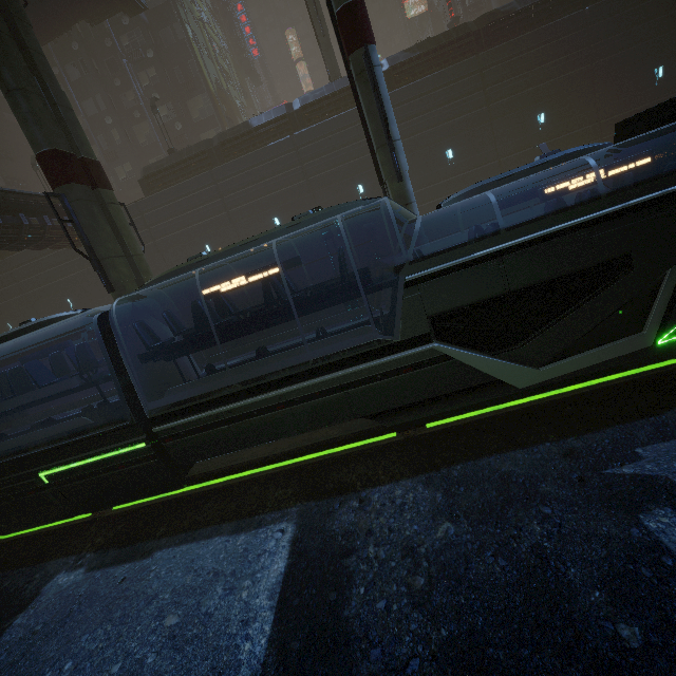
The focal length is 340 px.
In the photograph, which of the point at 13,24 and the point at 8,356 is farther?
the point at 8,356

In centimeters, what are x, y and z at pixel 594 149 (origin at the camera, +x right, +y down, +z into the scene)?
(508, -374, 670)

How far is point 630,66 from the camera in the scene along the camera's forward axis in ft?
65.0

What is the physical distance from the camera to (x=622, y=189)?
7.70 m

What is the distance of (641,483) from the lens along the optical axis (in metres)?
5.72

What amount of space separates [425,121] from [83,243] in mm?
19975

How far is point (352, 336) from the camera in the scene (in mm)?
7273

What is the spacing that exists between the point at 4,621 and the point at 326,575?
806 cm

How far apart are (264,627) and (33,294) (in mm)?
31813

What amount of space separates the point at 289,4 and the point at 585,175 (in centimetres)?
9087

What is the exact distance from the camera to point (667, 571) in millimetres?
4461

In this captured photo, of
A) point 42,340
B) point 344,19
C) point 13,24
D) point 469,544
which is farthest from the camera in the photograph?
point 42,340

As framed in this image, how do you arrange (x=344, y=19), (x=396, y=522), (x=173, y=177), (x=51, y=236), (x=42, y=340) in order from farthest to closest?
(x=42, y=340), (x=173, y=177), (x=51, y=236), (x=344, y=19), (x=396, y=522)

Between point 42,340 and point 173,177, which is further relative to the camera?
point 42,340

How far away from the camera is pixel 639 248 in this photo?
6.15m

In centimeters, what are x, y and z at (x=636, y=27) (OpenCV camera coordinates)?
(1687, -1753, 1911)

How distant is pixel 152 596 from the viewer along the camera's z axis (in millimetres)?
7051

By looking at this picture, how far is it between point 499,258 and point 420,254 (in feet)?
4.86

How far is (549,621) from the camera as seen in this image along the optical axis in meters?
4.39

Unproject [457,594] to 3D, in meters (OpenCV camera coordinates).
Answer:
(1.80, 3.85, 5.08)

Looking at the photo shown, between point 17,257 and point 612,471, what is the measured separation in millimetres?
36236

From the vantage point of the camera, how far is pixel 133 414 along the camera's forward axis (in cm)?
801

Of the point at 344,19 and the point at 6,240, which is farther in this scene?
the point at 6,240
